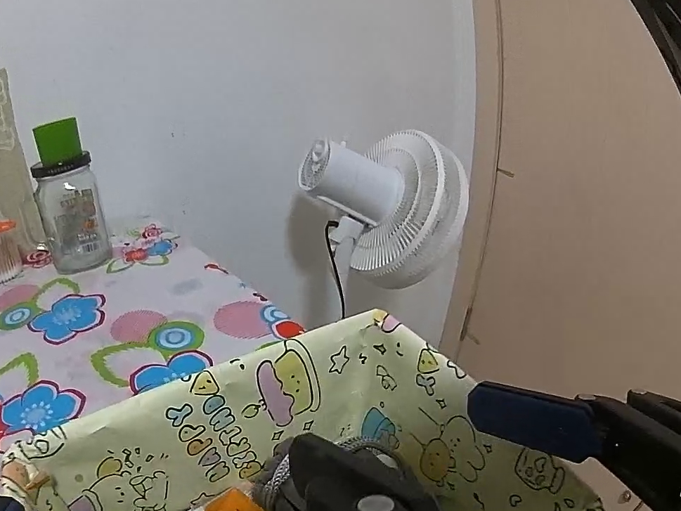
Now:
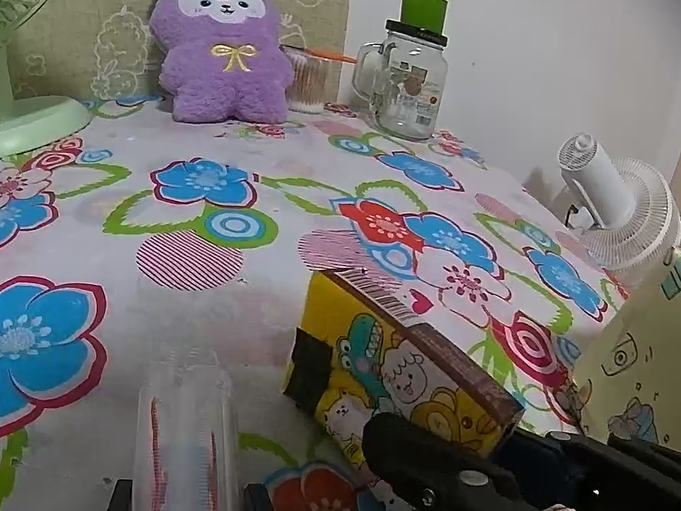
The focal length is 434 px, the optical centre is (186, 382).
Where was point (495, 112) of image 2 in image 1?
[219, 168]
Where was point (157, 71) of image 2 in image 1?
out of view
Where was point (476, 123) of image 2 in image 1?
[201, 189]
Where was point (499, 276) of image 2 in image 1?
hidden
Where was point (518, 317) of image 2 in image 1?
hidden
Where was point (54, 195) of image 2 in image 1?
out of view
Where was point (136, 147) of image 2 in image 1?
out of view
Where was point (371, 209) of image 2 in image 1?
out of view
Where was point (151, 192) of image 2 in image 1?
out of view
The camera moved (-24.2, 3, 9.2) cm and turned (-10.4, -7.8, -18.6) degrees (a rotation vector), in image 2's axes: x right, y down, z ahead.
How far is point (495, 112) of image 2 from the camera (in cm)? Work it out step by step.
Same point in image 1: (219, 168)
Lens distortion: too large to triangulate
Depth: about 46.8 cm
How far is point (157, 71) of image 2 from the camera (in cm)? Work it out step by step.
Same point in image 1: out of view, so can't triangulate
Depth: about 43.2 cm
